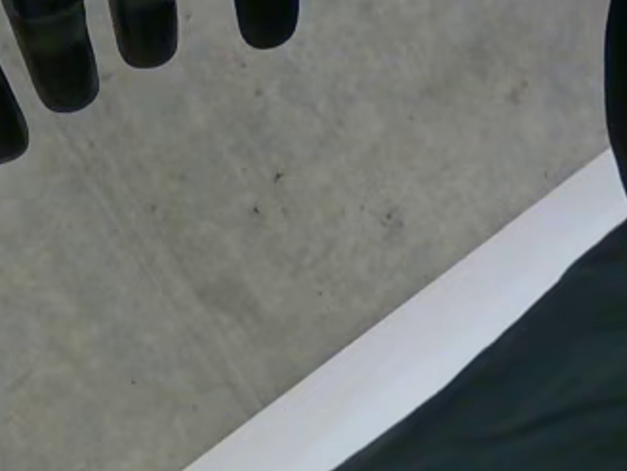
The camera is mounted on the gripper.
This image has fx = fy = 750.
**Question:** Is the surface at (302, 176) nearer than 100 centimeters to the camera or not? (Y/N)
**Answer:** Y

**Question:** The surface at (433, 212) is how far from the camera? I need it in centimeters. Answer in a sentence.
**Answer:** The range from the camera to the surface at (433, 212) is 75.9 centimeters.

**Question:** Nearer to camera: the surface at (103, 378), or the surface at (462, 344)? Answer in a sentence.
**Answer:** Looking at the surface at (103, 378) and the surface at (462, 344), what sits nearer the lens is the surface at (462, 344).

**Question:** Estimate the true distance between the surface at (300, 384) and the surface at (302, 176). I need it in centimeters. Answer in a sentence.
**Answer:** The direct distance between the surface at (300, 384) and the surface at (302, 176) works out to 19.4 centimeters.

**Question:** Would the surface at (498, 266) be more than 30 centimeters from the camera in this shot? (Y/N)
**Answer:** Y

